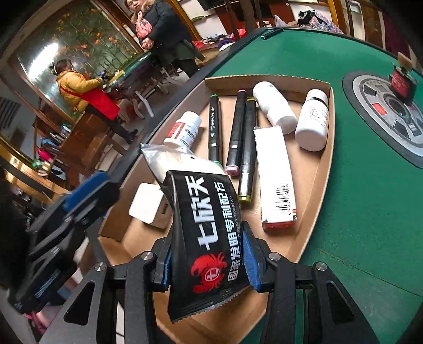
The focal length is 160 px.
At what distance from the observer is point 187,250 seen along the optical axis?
0.08 m

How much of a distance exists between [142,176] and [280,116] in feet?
0.61

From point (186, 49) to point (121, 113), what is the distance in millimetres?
1594

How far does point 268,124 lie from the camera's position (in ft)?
0.56

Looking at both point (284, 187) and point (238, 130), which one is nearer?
point (284, 187)

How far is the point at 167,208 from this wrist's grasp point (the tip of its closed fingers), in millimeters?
64

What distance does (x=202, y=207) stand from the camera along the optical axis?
3.71 inches

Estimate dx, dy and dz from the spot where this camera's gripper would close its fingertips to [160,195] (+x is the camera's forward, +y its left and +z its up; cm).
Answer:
(3.4, 5.2, 2.3)

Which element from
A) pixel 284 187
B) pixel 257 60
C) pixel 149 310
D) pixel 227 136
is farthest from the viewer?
pixel 257 60

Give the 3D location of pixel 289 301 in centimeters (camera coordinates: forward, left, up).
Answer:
(4.5, -3.1, -4.7)

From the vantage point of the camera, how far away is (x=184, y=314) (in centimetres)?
7.0

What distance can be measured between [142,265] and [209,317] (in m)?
0.10

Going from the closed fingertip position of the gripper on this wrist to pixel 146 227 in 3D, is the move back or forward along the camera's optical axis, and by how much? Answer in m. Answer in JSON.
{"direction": "forward", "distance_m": 0.061}

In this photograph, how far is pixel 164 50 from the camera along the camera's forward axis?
3.292ft

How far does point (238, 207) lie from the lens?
10.9cm

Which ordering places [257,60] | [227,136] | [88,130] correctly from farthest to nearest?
[88,130], [257,60], [227,136]

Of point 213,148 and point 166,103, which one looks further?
point 166,103

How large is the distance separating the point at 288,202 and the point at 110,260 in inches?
7.51

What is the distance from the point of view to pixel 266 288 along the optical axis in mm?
60

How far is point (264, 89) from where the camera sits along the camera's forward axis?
157mm

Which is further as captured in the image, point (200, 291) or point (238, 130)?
point (238, 130)

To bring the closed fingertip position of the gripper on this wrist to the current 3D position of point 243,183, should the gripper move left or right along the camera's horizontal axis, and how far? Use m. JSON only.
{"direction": "right", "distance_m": 0.029}

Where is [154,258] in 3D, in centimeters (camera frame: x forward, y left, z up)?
(7.4, 2.8, -3.9)

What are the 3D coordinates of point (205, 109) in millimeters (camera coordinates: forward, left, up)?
(245, 5, 119)

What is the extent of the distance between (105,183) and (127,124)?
8.716 feet

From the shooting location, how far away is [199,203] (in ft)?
0.31

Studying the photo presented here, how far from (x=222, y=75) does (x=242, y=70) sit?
4.4 cm
